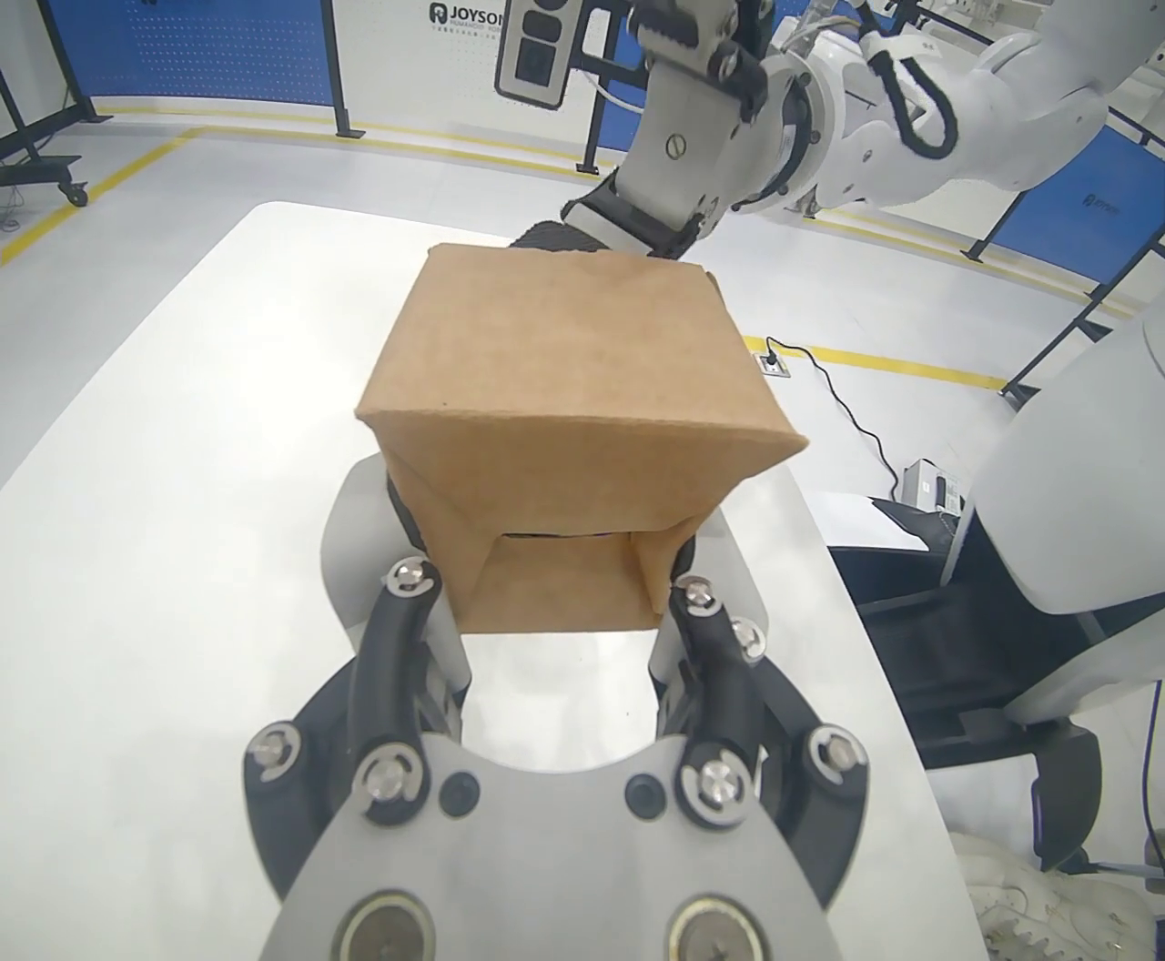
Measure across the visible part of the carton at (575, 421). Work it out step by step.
Actual size ~ 8.1 cm
Edges: (404, 504), (743, 341)
Apparent size = sqrt((743 - 404)**2 + (504 - 341)**2) = 376 px
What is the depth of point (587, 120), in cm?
238.8
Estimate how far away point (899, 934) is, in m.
0.20
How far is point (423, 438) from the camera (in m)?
0.07
